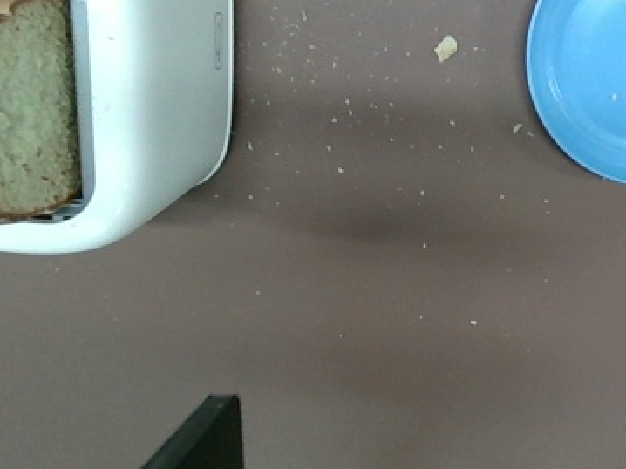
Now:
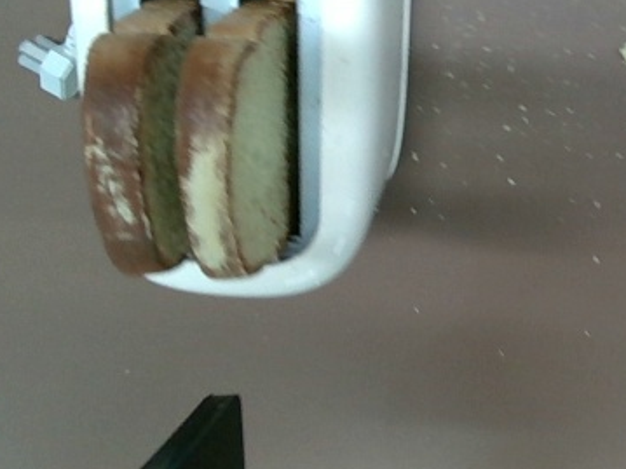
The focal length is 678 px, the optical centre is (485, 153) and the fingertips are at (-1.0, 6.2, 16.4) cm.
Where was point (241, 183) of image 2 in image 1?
out of view
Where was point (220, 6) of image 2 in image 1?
out of view
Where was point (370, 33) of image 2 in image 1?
[136, 16]
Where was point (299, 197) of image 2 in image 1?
[80, 163]
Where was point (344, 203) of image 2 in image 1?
[118, 166]
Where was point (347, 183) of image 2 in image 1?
[120, 149]
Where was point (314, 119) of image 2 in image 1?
[88, 90]
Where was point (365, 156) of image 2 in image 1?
[138, 125]
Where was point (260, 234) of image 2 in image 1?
[20, 186]
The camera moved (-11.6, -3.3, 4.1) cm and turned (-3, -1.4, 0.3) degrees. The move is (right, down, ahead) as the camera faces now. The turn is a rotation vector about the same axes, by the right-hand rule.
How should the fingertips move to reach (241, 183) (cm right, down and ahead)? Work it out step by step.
Same point in image 1: out of view, so can't triangulate
Depth by eye ≈ 25.3 cm
Right of the camera = (x - centre x) × depth / focal length = (241 - 485) × 25.3 / 678 = -9.1 cm
Down from the camera = (y - centre y) × depth / focal length = (183 - 153) × 25.3 / 678 = 1.1 cm
From the fingertips = (right, down, depth) - fingertips = (-9.1, 1.1, 25.3) - (-1.0, 6.2, 16.4) = (-8.1, -5.1, 8.9) cm
Between the fingers? no
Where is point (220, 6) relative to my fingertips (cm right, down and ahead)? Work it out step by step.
Same point in image 1: out of view, so can't triangulate
Depth by eye ≈ 28.7 cm
Right of the camera = (x - centre x) × depth / focal length = (220 - 485) × 28.7 / 678 = -11.2 cm
Down from the camera = (y - centre y) × depth / focal length = (6 - 153) × 28.7 / 678 = -6.2 cm
From the fingertips = (right, down, depth) - fingertips = (-11.2, -6.2, 28.7) - (-1.0, 6.2, 16.4) = (-10.2, -12.4, 12.3) cm
Between the fingers? no
